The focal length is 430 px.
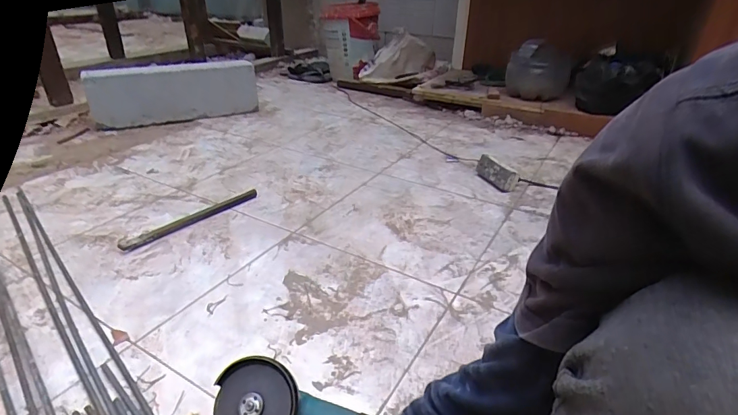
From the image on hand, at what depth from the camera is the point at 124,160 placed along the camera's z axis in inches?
54.30

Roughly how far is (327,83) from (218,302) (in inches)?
69.07

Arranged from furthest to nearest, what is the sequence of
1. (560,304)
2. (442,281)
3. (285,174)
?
(285,174), (442,281), (560,304)

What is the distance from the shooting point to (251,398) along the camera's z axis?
513 millimetres

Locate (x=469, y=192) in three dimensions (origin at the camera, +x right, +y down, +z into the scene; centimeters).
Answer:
(28.3, -4.3, 121.1)

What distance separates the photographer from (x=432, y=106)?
72.03 inches

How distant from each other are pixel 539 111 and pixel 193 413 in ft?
5.019

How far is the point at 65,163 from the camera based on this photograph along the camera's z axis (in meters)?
1.353

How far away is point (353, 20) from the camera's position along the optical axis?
6.638ft

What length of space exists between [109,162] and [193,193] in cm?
39.7

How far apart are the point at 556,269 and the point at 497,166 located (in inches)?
39.03

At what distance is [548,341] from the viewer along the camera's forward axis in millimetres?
241

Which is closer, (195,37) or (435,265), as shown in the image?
(435,265)

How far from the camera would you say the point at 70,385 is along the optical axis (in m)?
0.627

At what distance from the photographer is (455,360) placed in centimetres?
67.3

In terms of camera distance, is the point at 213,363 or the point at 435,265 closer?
the point at 213,363

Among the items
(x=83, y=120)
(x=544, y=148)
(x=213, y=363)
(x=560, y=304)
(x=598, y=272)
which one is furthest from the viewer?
(x=83, y=120)

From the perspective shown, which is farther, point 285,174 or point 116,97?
point 116,97

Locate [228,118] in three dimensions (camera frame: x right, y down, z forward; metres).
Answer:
(-0.580, -0.366, 1.766)

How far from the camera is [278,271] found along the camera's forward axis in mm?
868

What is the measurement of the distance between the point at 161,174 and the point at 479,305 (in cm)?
100.0

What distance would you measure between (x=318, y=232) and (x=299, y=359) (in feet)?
1.219

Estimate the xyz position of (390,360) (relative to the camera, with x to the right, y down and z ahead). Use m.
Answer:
(0.033, 0.240, 0.673)
